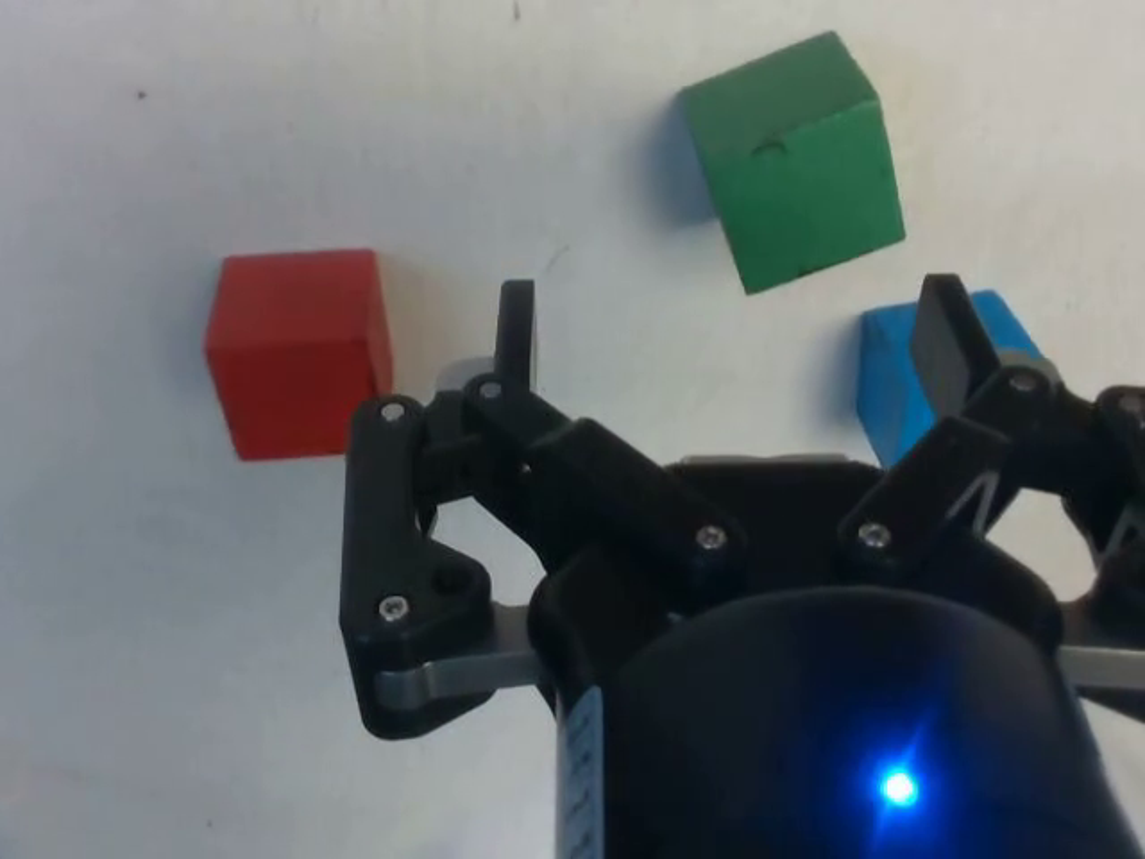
What would you say the width of the green block at x=791, y=161 is?
(1) 2.5 centimeters
(2) 5.1 centimeters
(2) 5.1 centimeters
What is the distance between the camera and the green block at x=791, y=161?
(1) 30.8 centimeters
(2) 57.3 centimeters
(1) 30.8 centimeters
What's the distance from my viewpoint to the blue block at x=888, y=374?
(1) 38.9 centimeters
(2) 25.4 centimeters
(1) 38.9 centimeters
how far between the blue block at x=888, y=374 and the green block at x=791, y=161
(1) 11.0 centimeters
(2) 5.2 centimeters
(1) 11.0 centimeters
